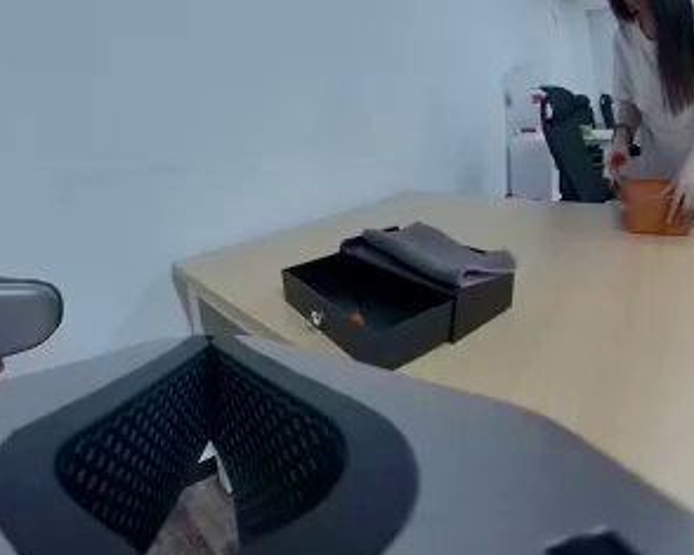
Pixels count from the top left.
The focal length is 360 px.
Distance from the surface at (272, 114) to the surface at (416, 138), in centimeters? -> 73.4 centimeters.
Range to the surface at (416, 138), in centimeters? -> 143.6 centimeters.
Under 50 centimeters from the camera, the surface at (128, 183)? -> No.
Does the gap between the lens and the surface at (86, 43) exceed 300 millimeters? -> Yes.
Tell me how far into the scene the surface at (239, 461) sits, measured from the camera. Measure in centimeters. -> 10.8 centimeters.
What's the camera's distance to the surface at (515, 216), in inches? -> 37.7 inches.
